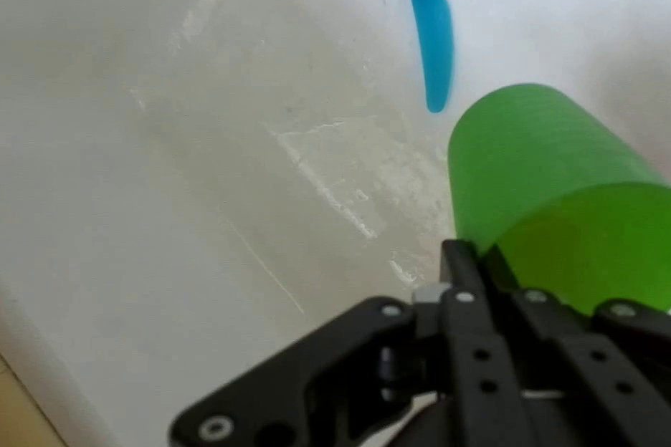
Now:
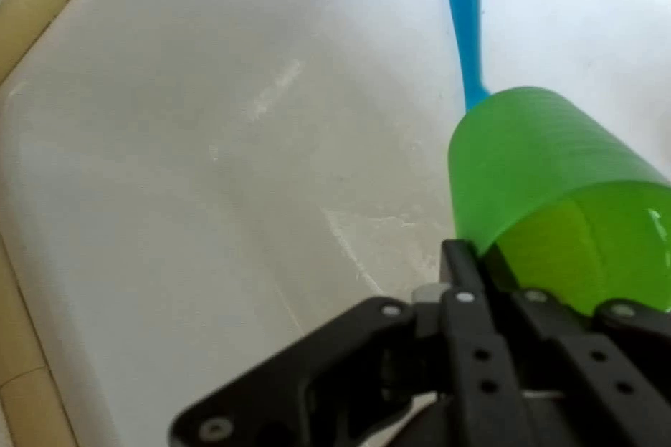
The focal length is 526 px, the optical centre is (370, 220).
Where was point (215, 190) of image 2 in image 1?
[150, 139]
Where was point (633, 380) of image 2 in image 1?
on the gripper
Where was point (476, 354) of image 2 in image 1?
on the gripper
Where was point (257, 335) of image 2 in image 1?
[228, 288]
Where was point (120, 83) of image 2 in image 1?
[7, 33]
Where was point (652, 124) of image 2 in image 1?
[619, 10]
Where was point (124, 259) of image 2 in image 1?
[65, 236]
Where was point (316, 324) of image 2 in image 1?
[288, 267]
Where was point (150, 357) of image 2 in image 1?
[120, 335]
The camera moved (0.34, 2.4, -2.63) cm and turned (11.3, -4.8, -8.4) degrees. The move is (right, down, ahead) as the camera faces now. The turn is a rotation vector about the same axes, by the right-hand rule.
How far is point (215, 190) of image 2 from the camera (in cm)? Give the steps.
In image 1: (150, 139)
Lens distortion: small
Without the rotation = (150, 139) rotated by (-11.3, 4.8, 8.4) degrees = (209, 217)
Shift in y = 217 - 190 = 27 px
Pixels from centre = 217 - 220 = -3 px
Depth = (focal length * move down - pixels from centre * move ahead) / shift = (526 * 2.4 - (-3) * (-2.63)) / 27 = (1262.4 - 7.89) / 27 = 1254.51 / 27 = 46.5 cm
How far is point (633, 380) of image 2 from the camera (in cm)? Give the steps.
In image 1: it moves with the camera, so can't triangulate
Estimated depth: about 9.1 cm
